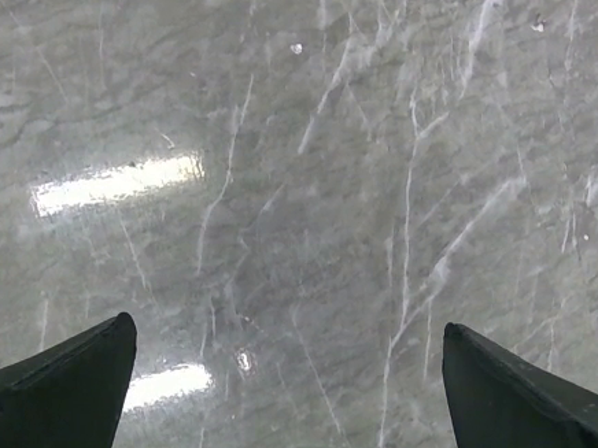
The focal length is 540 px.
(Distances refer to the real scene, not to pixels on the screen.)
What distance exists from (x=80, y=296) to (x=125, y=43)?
0.521 feet

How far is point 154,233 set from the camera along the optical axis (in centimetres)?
34.4

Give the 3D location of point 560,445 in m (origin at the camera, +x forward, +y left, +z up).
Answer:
(0.078, -0.040, -0.034)

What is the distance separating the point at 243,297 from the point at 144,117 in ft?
0.428

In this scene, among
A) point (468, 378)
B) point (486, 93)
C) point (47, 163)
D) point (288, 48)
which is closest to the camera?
point (468, 378)

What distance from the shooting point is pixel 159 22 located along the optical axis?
341 mm

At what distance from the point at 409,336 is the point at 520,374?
28.5 cm

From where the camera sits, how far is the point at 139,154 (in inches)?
13.41

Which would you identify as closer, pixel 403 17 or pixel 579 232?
pixel 403 17

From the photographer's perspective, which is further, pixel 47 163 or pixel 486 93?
pixel 486 93

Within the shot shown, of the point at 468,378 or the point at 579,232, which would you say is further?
the point at 579,232

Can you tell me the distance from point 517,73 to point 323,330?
22.9 cm

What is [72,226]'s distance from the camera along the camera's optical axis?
0.334 m

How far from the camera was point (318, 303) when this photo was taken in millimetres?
365

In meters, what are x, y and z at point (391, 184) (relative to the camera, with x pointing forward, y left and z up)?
(0.373, -0.064, 0.027)

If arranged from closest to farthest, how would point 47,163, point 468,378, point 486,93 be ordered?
point 468,378, point 47,163, point 486,93

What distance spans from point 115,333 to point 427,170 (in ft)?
0.935

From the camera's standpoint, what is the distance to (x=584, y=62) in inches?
15.66

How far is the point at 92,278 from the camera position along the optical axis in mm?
337

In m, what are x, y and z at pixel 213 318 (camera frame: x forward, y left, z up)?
(0.352, 0.057, -0.063)

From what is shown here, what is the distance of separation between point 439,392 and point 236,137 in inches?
9.15

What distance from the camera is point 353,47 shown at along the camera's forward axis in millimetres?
364

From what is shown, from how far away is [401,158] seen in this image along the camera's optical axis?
373 mm
